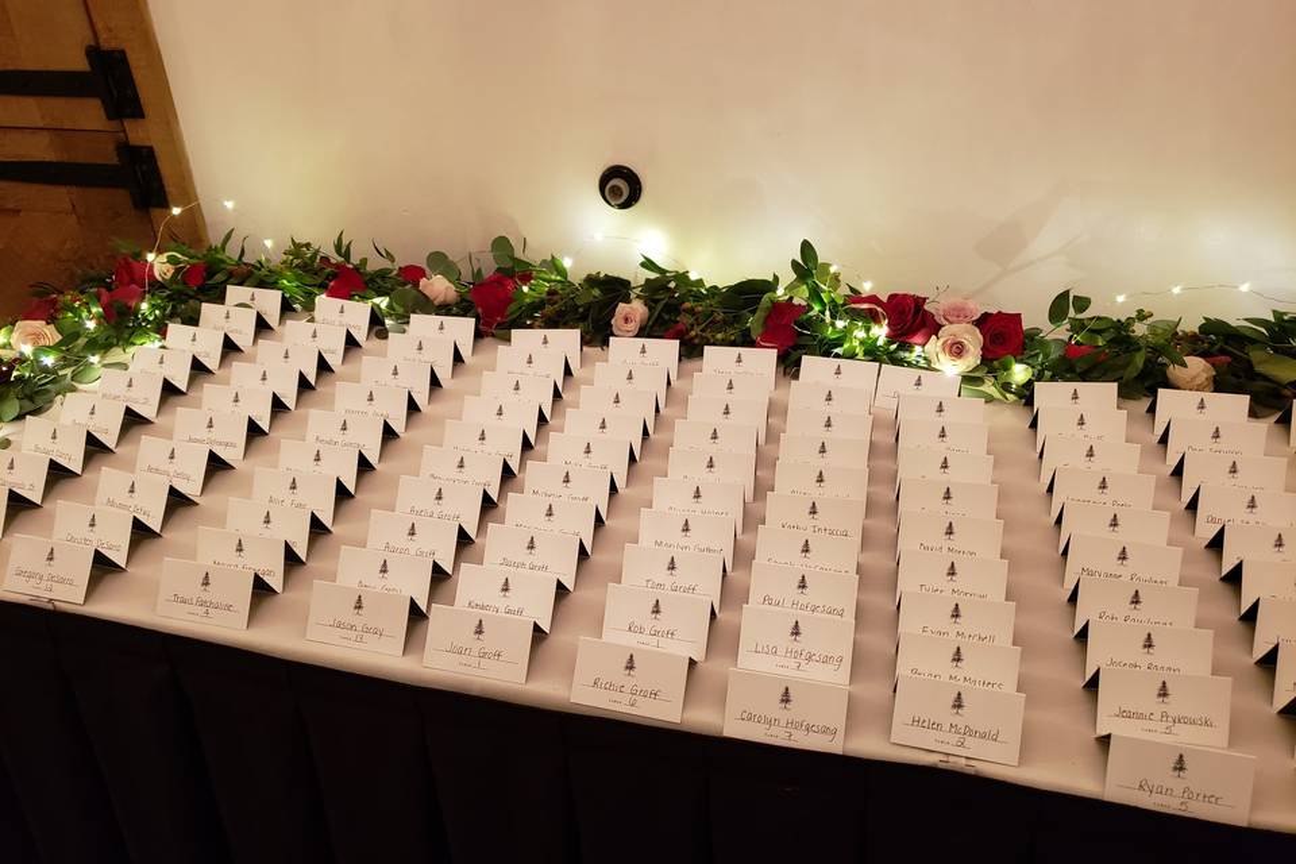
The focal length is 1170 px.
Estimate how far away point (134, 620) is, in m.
0.861
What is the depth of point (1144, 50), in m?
1.026
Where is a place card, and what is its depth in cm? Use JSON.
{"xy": [1180, 779], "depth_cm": 70.5}
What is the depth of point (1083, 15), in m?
1.023
